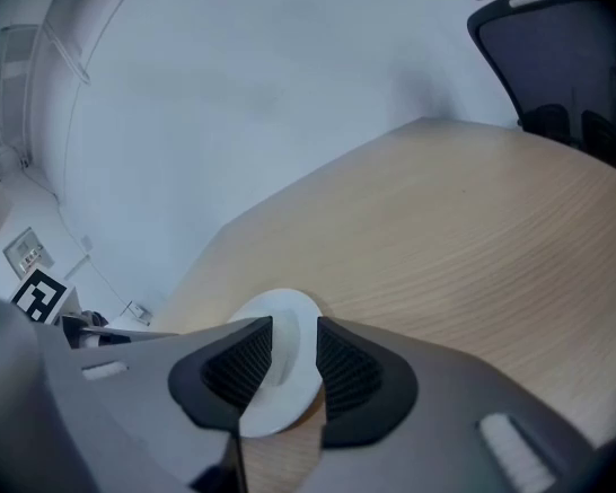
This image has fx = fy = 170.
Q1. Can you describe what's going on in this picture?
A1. A gripper with two dark ribbed fingertips is held above a light wood-look tabletop, with a round white object visible between and behind the fingers. A pale wall rises behind the table, and part of a dark mesh chair back shows at the upper right. On the left there is a black-and-white square marker and some cables near the wall.

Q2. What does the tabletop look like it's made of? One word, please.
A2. Wood

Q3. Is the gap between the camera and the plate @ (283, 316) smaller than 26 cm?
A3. yes

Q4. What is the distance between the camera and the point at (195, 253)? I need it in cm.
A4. 87.7

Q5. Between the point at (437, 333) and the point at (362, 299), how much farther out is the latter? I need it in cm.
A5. 5.6

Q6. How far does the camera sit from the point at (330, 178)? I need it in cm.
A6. 44.6

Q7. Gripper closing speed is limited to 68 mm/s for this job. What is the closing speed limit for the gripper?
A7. 68 mm/s

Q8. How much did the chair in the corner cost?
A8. The photo doesn't show what the chair cost.

